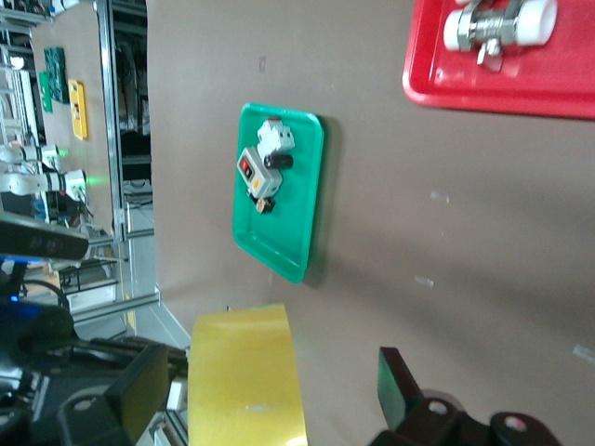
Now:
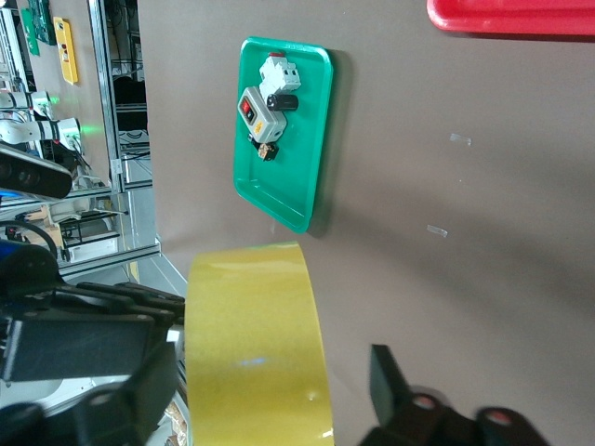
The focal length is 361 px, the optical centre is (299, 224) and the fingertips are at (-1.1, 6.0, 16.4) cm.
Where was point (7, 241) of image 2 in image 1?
[31, 302]
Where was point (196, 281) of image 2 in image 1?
[198, 340]
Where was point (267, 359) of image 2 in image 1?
[255, 409]
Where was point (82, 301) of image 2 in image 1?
[96, 357]
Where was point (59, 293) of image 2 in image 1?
[76, 349]
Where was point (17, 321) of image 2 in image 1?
[45, 377]
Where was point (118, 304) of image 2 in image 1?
[128, 359]
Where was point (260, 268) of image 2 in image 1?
[252, 328]
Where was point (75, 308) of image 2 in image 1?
[90, 363]
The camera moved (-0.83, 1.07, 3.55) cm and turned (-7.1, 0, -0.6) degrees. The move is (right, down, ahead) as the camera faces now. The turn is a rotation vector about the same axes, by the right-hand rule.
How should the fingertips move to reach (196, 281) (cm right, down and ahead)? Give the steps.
In image 1: (198, 340)
Lens distortion: small
Corrected for the turn = (198, 340) rotated by (7.1, 0, 0.6) degrees = (200, 291)
Shift in y = 291 - 281 = 10 px
Pixels from centre = 291 - 224 = 67 px
Depth = (focal length · move down - pixels from centre · move ahead) / shift = (361 · 1.07 - 67 · 3.55) / 10 = (386.27 - 237.85) / 10 = 148.42 / 10 = 14.8 cm
Right of the camera = (x - centre x) · depth / focal length = (196 - 299) · 14.8 / 361 = -4.2 cm
Down from the camera = (y - centre y) · depth / focal length = (281 - 224) · 14.8 / 361 = 2.3 cm
From the fingertips = (right, down, depth) - fingertips = (-4.2, 2.3, 14.8) - (-1.1, 6.0, 16.4) = (-3.1, -3.7, -1.6) cm
Between the fingers? no
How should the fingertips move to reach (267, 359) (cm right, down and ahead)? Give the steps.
In image 1: (255, 409)
Lens distortion: small
Corrected for the turn = (255, 409) rotated by (7.1, 0, 0.6) degrees = (256, 355)
Shift in x = 256 - 267 = -11 px
Pixels from centre = 256 - 299 = -43 px
Depth = (focal length · move right - pixels from centre · move ahead) / shift = (361 · (-0.83) - (-43) · 3.55) / (-11) = (-299.63 - (-152.65)) / (-11) = -146.98 / (-11) = 13.4 cm
Right of the camera = (x - centre x) · depth / focal length = (267 - 299) · 13.4 / 361 = -1.2 cm
Down from the camera = (y - centre y) · depth / focal length = (359 - 224) · 13.4 / 361 = 5.0 cm
From the fingertips = (right, down, depth) - fingertips = (-1.2, 5.0, 13.4) - (-1.1, 6.0, 16.4) = (-0.1, -1.0, -3.0) cm
Between the fingers? maybe
